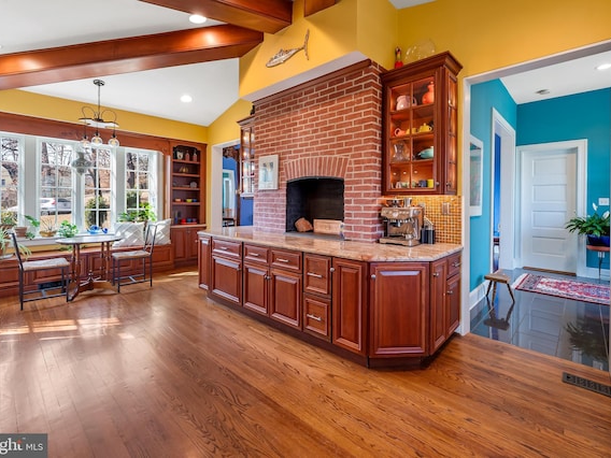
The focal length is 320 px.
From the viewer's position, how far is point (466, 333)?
3048 mm

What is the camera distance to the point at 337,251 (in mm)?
2638

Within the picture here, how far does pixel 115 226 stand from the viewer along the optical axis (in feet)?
18.7

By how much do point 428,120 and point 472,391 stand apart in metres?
2.27

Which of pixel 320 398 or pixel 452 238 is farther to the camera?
pixel 452 238

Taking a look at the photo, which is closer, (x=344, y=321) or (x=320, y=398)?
(x=320, y=398)

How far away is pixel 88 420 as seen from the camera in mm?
1883

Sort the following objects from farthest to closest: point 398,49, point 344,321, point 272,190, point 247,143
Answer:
point 247,143
point 272,190
point 398,49
point 344,321

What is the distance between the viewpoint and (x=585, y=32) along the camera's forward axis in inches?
88.3

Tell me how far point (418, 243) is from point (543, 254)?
4.23 m

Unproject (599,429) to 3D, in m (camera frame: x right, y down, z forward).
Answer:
(1.63, 1.11, 1.72)

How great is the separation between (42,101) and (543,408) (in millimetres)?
6852

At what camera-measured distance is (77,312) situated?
386 cm

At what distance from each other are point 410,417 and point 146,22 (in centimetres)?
424

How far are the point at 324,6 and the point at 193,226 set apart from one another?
483 centimetres

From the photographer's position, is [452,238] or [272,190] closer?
[452,238]

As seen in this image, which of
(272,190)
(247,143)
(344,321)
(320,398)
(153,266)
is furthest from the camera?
(153,266)

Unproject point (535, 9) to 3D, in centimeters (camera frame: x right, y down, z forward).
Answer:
(180, -172, 245)

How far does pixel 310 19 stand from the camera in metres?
3.13

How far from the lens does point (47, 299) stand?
4412 millimetres

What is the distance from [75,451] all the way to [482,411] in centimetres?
223

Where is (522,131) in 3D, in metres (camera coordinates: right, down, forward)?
(3.91, -1.75, 5.64)

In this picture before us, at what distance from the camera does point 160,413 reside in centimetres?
194
